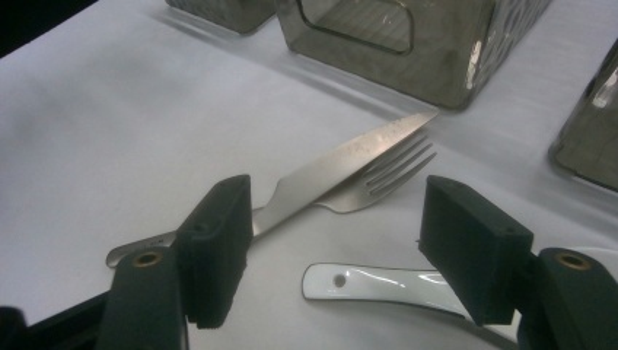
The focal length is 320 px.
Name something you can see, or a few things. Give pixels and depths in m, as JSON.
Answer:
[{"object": "white spoon", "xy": [379, 282], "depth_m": 0.139}]

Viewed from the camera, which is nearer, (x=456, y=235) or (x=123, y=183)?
(x=456, y=235)

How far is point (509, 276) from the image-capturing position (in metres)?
0.068

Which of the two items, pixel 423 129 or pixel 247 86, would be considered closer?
pixel 423 129

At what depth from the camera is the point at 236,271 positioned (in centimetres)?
8.2

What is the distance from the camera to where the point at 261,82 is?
0.246m

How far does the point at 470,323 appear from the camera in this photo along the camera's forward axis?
0.424 feet

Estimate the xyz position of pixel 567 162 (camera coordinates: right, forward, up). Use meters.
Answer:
(0.123, 0.150, 0.006)

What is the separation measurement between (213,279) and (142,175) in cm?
18.0

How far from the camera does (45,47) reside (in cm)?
36.9

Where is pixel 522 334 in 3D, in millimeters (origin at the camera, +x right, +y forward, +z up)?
(45, 66, -33)

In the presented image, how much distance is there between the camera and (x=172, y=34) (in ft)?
1.051

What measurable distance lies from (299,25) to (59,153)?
21.7 cm

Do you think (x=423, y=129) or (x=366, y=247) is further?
(x=423, y=129)

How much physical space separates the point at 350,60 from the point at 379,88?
2.7 cm

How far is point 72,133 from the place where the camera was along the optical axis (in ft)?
0.870

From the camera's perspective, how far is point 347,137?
197 millimetres

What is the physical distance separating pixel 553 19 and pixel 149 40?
35.0 cm
